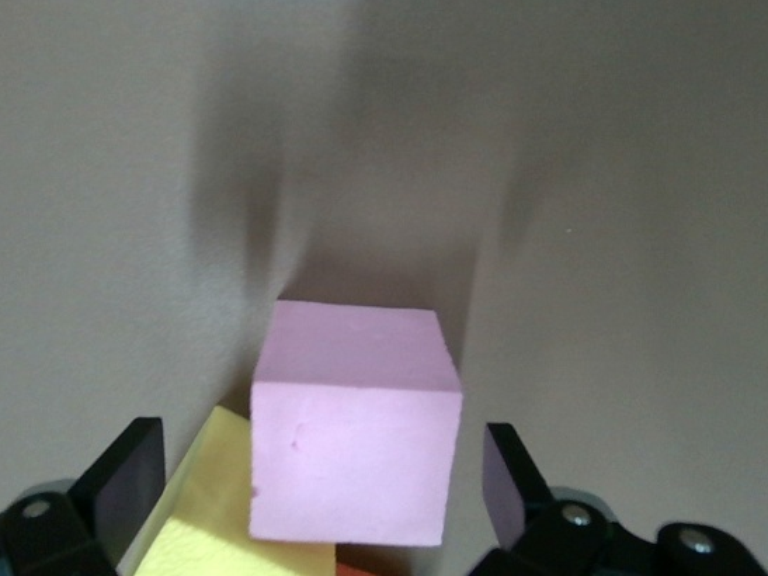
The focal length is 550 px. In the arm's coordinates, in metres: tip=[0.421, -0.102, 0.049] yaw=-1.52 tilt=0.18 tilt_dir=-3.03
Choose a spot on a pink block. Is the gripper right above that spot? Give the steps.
Pink block: at (355, 396)
Where the gripper would land: (324, 449)
Offset right in the picture ≈ 0.011 m
Offset up in the picture ≈ 0.017 m
Picture right, in the arm's axes = (cos(yaw), sin(yaw)) = (cos(-1.52), sin(-1.52)) = (0.051, -0.999)
Picture up, in the arm's axes = (-sin(yaw), cos(yaw)) = (0.999, 0.051)
Move = offset right * picture right + offset up * picture up = 0.011 * (0.051, -0.999) + 0.017 * (0.999, 0.051) = (0.018, -0.010) m
New position = tip + move = (0.421, -0.102) + (0.018, -0.010) = (0.439, -0.112) m
Distance to move = sqrt(0.018^2 + (-0.010)^2) = 0.021 m
Lined up (within 0.02 m)? 0.021 >= 0.02, so no
